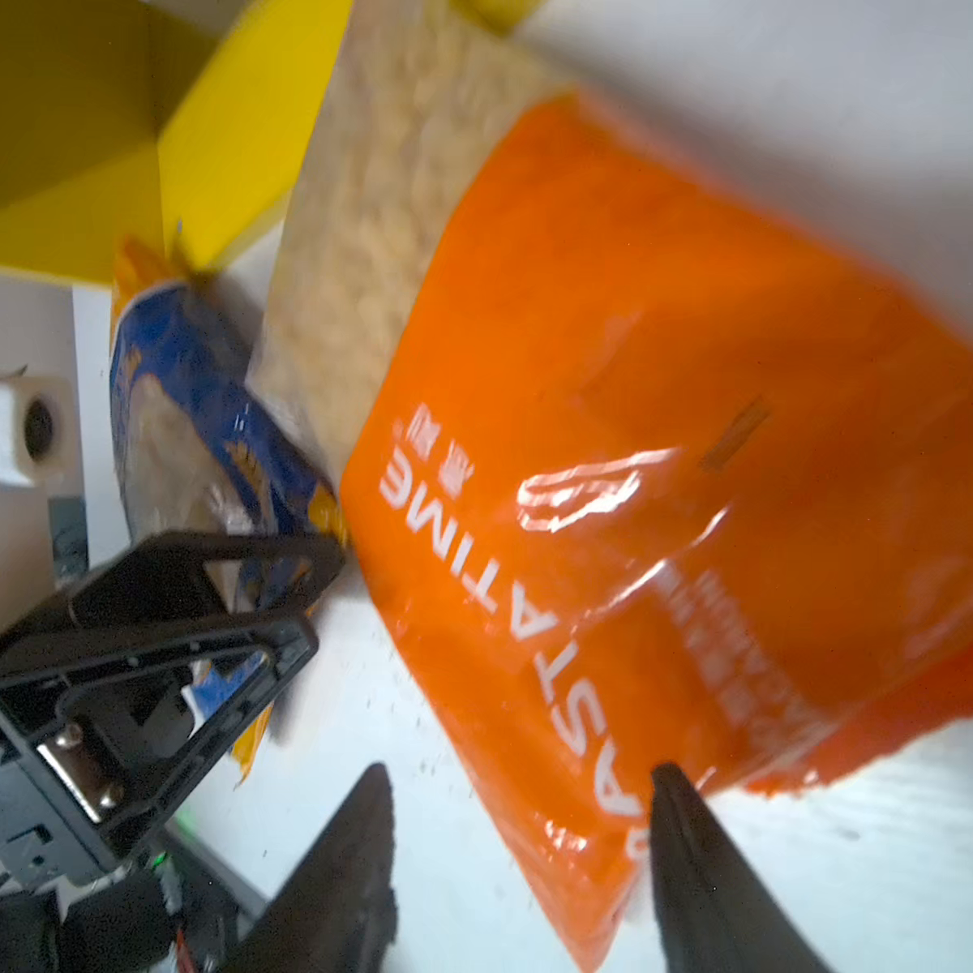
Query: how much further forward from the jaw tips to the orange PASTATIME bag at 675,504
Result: 3.3 cm.
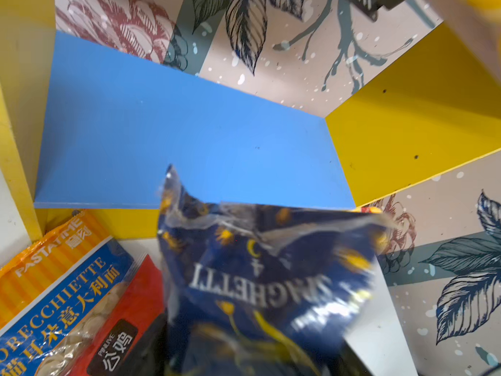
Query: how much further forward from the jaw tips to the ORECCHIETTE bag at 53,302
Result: 12.3 cm.
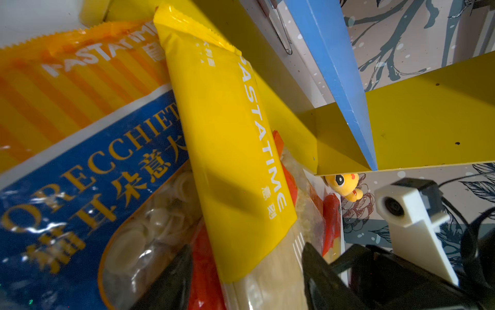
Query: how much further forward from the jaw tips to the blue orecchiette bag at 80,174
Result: 1.3 cm.
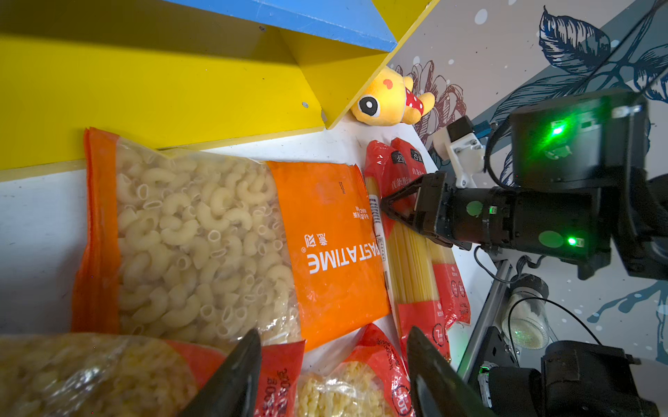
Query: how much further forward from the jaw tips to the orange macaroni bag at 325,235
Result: 13.3 cm.
